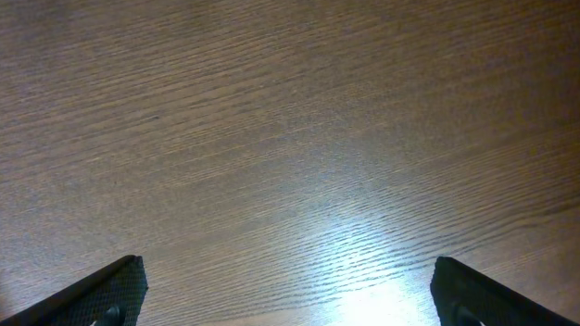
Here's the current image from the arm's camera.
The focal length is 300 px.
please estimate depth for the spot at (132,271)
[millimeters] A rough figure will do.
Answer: 88 millimeters
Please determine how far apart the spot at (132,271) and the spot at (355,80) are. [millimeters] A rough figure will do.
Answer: 184 millimeters
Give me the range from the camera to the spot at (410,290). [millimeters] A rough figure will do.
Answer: 269 millimeters
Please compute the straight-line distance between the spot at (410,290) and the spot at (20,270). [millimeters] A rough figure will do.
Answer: 305 millimeters
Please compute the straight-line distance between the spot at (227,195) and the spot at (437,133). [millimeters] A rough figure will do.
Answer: 170 millimeters
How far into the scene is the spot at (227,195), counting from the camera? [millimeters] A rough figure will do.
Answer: 220 millimeters
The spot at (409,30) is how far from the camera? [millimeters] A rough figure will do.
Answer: 215 millimeters
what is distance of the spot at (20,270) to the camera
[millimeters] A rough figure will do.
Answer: 206 millimeters
